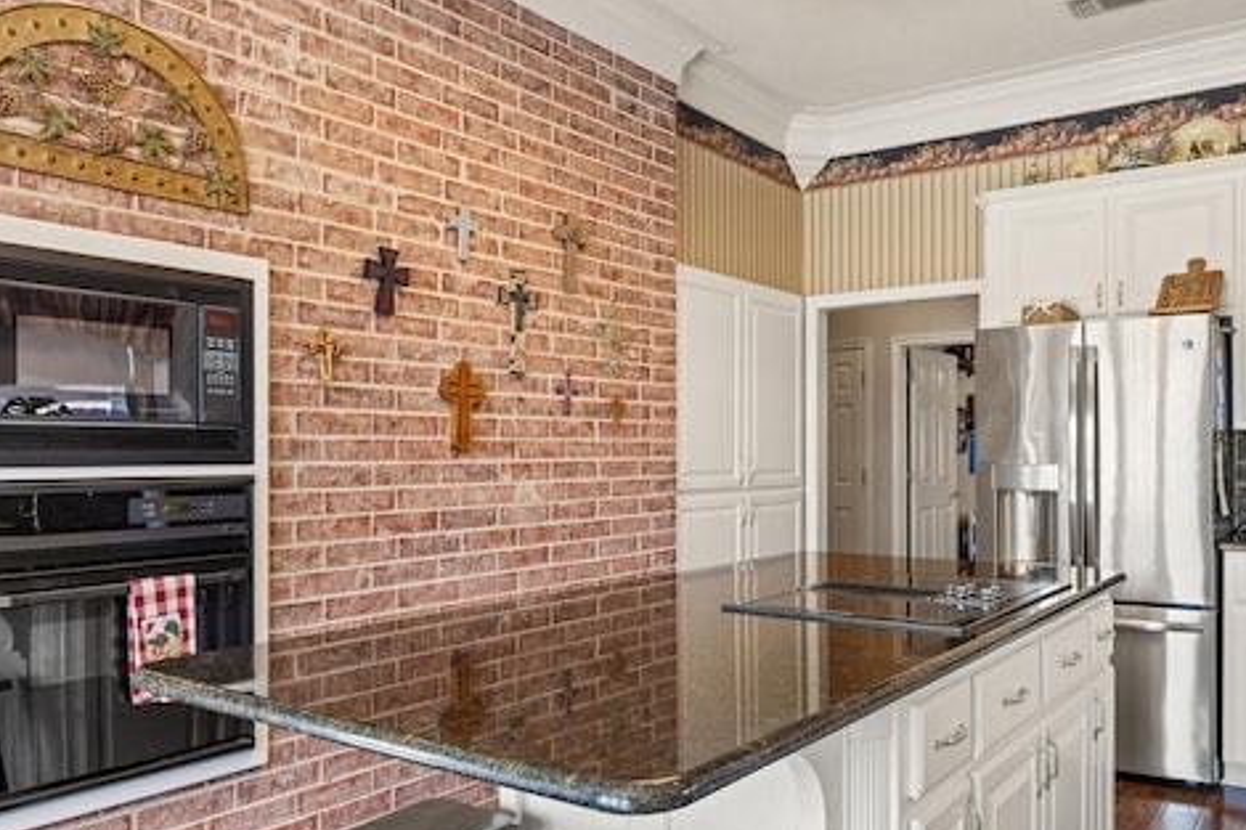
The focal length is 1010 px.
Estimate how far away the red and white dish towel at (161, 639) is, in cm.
239.5
